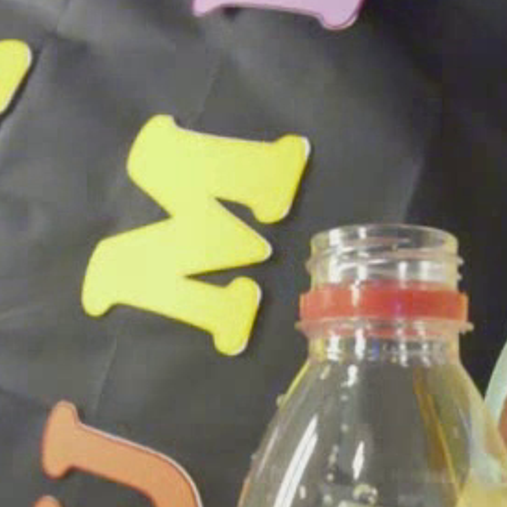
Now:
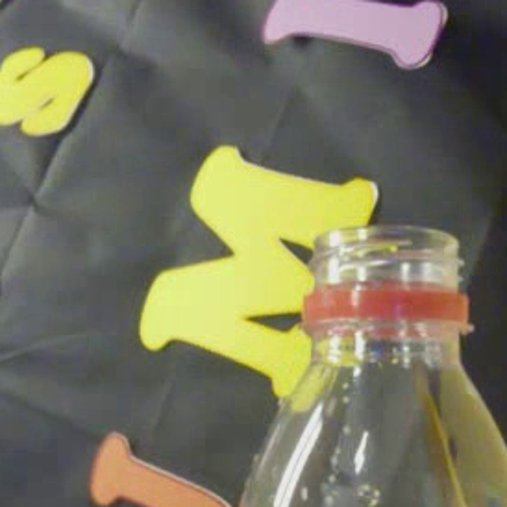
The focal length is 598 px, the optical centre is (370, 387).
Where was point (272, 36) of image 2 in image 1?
[202, 9]
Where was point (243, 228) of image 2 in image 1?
[179, 191]
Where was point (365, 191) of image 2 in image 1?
[296, 146]
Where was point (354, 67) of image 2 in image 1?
[282, 32]
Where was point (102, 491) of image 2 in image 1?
[54, 462]
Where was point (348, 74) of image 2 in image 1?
[277, 39]
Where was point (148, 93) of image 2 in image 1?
[84, 72]
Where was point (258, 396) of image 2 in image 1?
[199, 351]
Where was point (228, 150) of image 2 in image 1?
[163, 119]
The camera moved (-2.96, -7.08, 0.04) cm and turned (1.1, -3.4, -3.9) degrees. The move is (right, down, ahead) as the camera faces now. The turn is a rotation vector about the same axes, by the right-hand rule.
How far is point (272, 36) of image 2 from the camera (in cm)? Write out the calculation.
Same point in image 1: (202, 9)
Lens distortion: too large to triangulate
Estimated depth ≈ 77.8 cm
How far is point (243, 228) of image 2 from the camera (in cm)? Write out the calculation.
Same point in image 1: (179, 191)
Lens distortion: too large to triangulate
Estimated depth ≈ 82.8 cm
